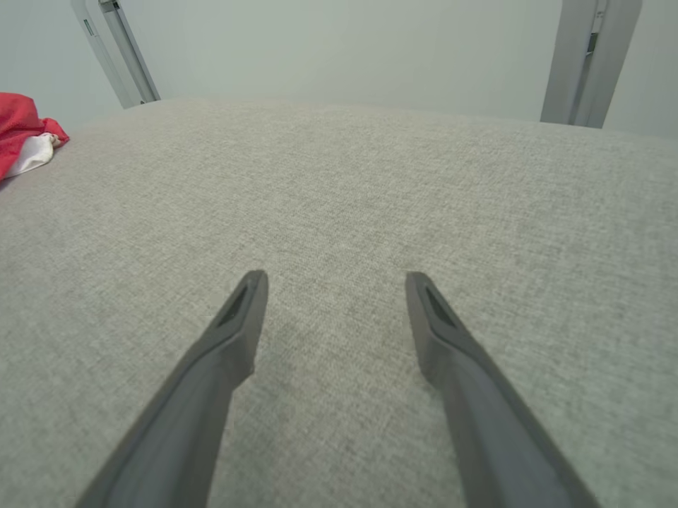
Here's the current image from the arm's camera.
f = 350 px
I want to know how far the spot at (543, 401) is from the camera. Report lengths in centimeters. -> 8.6
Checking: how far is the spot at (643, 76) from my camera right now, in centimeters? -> 39.1
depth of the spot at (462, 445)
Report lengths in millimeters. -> 69
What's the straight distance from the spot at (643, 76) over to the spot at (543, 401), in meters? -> 0.486
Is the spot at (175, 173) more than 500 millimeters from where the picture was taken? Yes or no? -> no
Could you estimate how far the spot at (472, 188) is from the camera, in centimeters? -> 16.1
